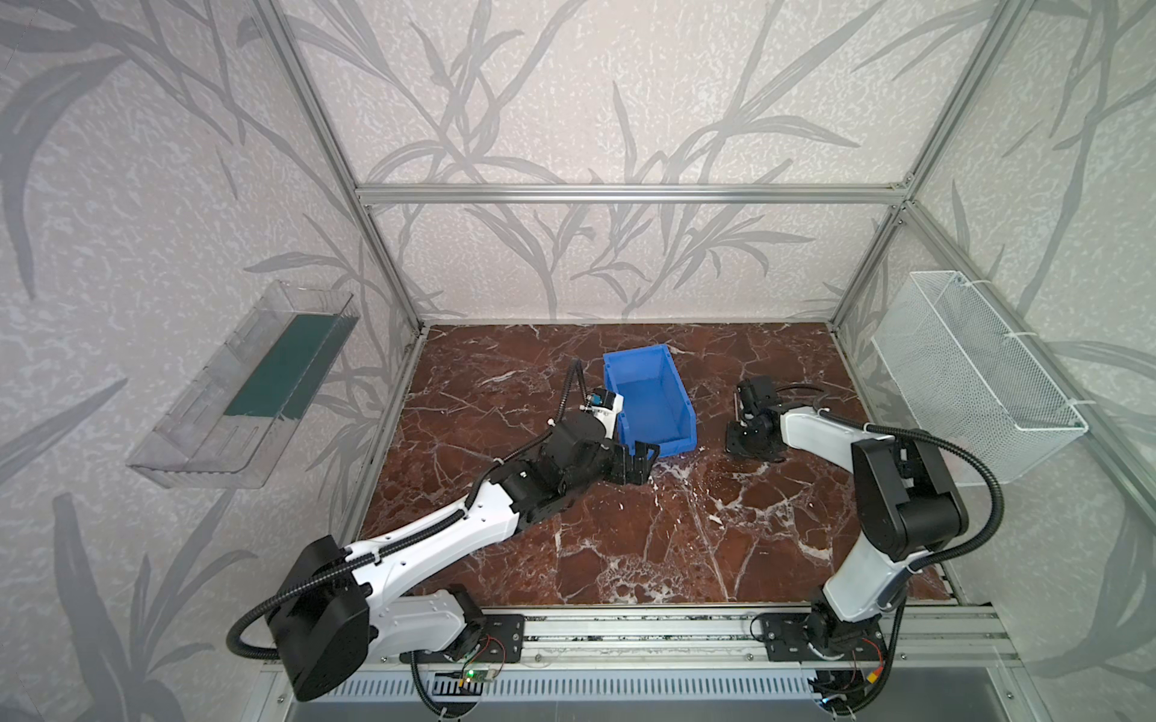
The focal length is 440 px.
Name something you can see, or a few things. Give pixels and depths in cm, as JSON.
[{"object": "aluminium frame horizontal bar", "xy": [866, 194], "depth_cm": 95.6}, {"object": "green circuit board", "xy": [480, 675], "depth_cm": 71.3}]
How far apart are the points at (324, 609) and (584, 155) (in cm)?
86.4
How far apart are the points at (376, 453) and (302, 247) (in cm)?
46.9
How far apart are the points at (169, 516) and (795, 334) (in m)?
1.29
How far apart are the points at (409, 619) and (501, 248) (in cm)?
81.6
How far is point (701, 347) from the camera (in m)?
1.19
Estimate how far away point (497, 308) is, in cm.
124.7
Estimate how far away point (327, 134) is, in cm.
84.8
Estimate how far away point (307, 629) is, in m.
0.43
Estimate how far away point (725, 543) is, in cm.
86.0
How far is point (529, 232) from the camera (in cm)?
106.0
